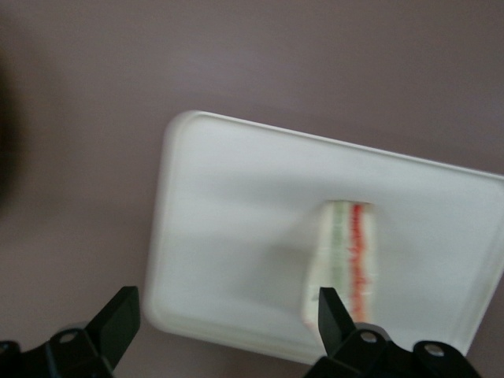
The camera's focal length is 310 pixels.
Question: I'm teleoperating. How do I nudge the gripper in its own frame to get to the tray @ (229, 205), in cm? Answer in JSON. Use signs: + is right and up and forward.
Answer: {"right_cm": -1.5, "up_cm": 0.8, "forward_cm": 18.9}

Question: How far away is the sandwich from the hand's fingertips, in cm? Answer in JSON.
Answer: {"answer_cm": 19.3}

